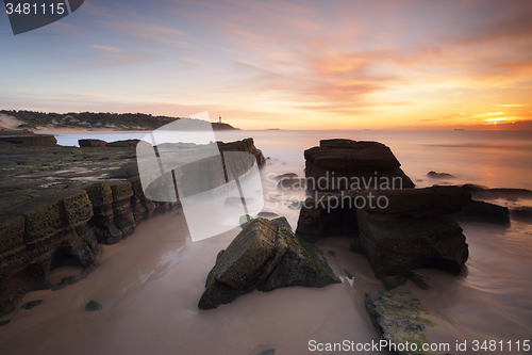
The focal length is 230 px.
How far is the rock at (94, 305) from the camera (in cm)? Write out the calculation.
Edge pixels: (84, 306), (102, 306)
Actual size ~ 25.5 cm
Size in pixels = 102 - 84 = 18 px
Depth = focal length * actual size / size in pixels = 230 * 25.5 / 18 = 325.8 cm
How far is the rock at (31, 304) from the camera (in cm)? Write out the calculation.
Edge pixels: (22, 308), (41, 299)
Actual size ~ 29.2 cm
Size in pixels = sqrt((41 - 22)**2 + (308 - 299)**2) = 21 px
Depth = focal length * actual size / size in pixels = 230 * 29.2 / 21 = 319.8 cm
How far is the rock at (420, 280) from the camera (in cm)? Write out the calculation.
Edge pixels: (407, 276), (429, 285)
Actual size ~ 37.0 cm
Size in pixels = sqrt((429 - 407)**2 + (285 - 276)**2) = 24 px
Depth = focal length * actual size / size in pixels = 230 * 37.0 / 24 = 354.6 cm
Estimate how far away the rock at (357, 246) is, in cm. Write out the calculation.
Edge pixels: (356, 238), (356, 253)
Actual size ~ 30.1 cm
Size in pixels = 253 - 238 = 15 px
Depth = focal length * actual size / size in pixels = 230 * 30.1 / 15 = 461.5 cm
